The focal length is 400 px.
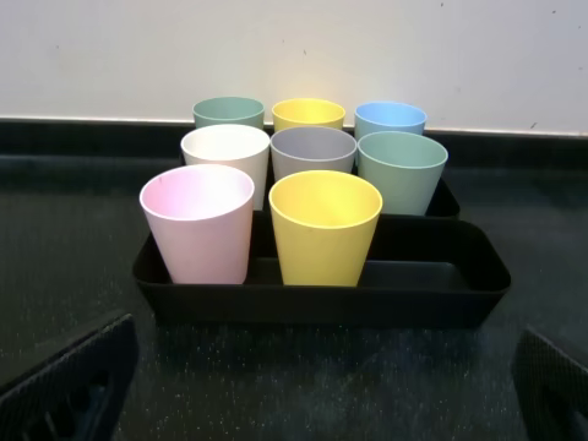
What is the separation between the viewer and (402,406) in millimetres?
232

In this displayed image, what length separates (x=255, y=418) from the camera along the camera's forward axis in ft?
0.737

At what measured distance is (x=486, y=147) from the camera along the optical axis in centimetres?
46.8

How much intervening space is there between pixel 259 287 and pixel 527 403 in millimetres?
186

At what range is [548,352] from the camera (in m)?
0.083

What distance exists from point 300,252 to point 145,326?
0.405 ft

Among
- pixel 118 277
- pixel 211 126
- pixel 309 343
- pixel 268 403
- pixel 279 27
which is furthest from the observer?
pixel 279 27

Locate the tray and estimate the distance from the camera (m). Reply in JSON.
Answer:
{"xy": [326, 301], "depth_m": 0.265}

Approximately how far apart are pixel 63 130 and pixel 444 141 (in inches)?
17.57

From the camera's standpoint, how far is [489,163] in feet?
1.566

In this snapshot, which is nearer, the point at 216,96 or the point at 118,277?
the point at 118,277

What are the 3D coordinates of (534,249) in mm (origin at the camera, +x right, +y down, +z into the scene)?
(224, 27, 361)

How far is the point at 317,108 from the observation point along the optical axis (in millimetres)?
442

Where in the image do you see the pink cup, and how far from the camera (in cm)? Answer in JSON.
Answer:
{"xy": [197, 226], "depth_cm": 24.7}

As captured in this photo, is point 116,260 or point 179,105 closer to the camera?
point 116,260

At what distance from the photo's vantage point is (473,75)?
0.439 metres

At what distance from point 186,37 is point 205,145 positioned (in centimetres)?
14.4

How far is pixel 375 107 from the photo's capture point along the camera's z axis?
42.6 cm

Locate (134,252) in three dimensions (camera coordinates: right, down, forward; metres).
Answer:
(-0.138, 0.028, 0.346)
